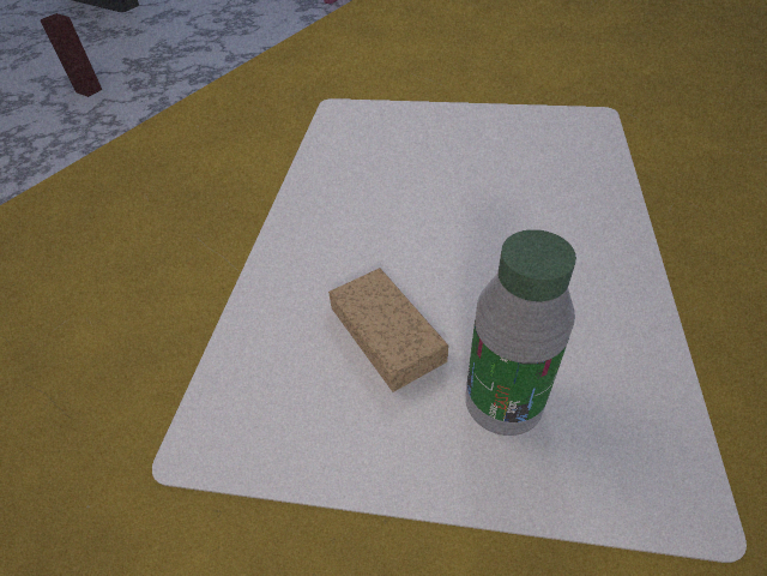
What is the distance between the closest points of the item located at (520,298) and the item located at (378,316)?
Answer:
18 mm.
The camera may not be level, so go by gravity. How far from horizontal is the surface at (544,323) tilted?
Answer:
68 degrees.
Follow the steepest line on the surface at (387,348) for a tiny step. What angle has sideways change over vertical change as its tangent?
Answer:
90 degrees.
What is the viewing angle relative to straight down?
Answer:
43 degrees.
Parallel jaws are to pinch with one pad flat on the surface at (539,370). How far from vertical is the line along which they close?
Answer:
90 degrees.
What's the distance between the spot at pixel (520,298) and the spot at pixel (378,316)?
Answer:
123 mm.
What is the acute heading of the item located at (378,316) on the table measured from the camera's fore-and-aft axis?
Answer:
29 degrees.
